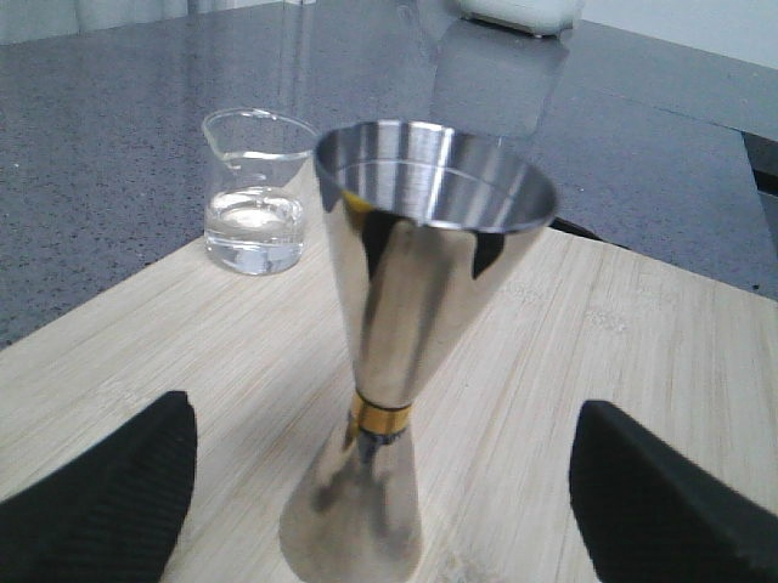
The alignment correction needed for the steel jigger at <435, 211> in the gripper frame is 11 mm to the right and 37 mm up.
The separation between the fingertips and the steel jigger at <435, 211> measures 48 mm.
